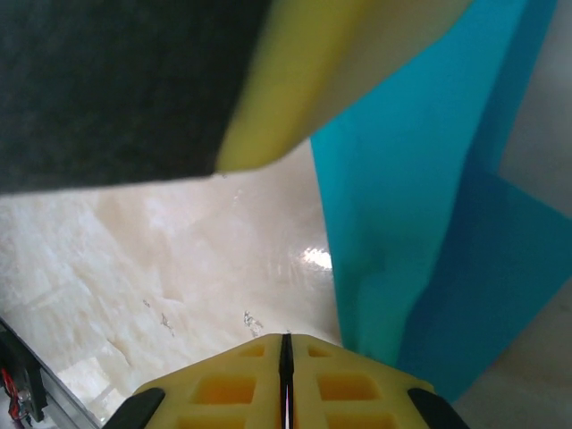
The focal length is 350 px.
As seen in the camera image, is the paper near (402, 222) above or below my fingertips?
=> above
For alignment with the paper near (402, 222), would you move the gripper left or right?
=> right
